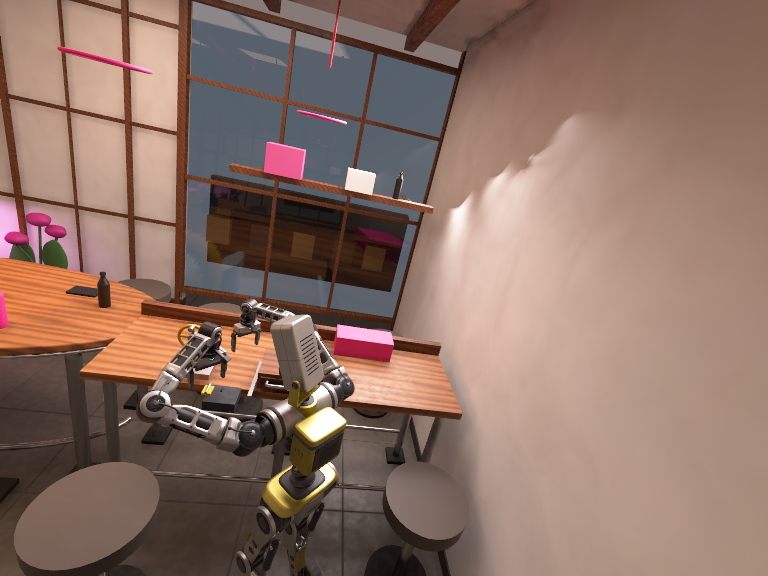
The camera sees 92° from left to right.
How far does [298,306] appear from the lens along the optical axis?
4303mm

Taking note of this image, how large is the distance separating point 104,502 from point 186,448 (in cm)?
113.9

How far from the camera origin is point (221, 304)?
3.086 metres

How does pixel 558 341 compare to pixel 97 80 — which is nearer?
pixel 558 341

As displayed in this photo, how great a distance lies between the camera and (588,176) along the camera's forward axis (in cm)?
149.9

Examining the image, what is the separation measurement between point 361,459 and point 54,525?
1.823m

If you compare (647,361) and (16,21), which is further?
(16,21)

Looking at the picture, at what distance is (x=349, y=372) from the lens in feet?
7.071

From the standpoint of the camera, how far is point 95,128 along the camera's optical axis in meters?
3.429

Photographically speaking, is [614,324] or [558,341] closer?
[614,324]

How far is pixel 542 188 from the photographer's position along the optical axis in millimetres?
1815

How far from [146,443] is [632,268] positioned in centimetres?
297.1

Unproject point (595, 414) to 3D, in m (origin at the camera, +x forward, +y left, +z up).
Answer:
(1.263, -0.725, -0.434)

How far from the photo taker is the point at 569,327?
1.461 m

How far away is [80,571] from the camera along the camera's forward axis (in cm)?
126.4

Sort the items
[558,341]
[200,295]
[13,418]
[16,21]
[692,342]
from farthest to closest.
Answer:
[200,295] → [16,21] → [13,418] → [558,341] → [692,342]

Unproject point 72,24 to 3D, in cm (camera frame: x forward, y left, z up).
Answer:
(311.6, 263.6, 222.9)

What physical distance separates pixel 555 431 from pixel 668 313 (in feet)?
2.081

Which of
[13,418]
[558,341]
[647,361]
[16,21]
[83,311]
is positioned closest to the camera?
[647,361]

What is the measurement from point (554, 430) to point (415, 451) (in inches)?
68.82

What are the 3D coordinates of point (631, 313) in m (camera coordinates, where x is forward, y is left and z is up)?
(1.188, -0.798, -0.082)

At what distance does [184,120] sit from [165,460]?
2921 millimetres

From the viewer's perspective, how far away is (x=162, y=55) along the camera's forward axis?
10.704ft
